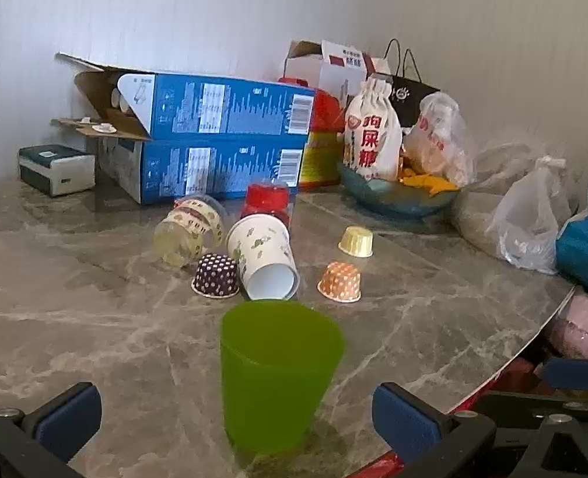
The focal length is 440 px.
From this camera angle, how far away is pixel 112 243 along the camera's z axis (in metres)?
0.508

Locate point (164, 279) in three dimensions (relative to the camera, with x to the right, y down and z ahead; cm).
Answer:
(-13.8, 4.2, 44.7)

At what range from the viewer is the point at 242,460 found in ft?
0.817

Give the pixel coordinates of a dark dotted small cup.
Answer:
[216, 275]

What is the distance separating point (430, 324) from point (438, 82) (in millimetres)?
923

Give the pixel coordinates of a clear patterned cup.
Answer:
(191,231)

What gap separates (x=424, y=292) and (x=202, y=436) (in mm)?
356

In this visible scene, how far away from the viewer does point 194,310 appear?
0.402 meters

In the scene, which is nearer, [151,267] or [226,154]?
[151,267]

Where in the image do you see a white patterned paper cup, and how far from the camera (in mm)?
(262, 256), 417 mm

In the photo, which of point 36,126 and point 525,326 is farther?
point 36,126

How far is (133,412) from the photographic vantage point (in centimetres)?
26.7

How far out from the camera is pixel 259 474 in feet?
0.791

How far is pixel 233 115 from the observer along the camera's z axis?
67.7 centimetres

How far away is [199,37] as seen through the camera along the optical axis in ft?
2.820

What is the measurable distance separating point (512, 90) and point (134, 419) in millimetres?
1125

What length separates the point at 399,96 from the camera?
111.7cm

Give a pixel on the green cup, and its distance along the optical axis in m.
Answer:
(278, 376), 0.223 m

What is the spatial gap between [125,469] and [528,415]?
221 mm

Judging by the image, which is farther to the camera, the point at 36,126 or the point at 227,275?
the point at 36,126

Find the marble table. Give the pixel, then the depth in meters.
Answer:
(61, 282), 0.402 meters

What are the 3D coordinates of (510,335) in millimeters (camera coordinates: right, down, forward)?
(261, 106, 464)
